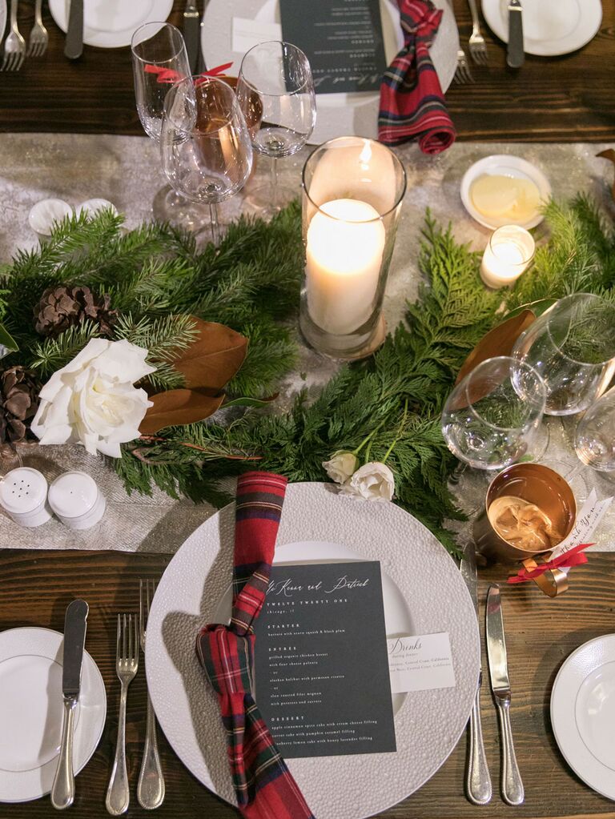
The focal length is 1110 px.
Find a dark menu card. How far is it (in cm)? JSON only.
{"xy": [325, 660], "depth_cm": 97.4}
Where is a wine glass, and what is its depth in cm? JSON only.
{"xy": [276, 110], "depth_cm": 110.0}
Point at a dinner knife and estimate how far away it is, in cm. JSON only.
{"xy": [474, 724], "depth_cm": 96.7}
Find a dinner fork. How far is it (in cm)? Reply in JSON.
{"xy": [150, 750], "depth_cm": 95.2}
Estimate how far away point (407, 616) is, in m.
0.986
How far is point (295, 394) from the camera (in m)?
1.113
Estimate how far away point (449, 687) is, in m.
0.954
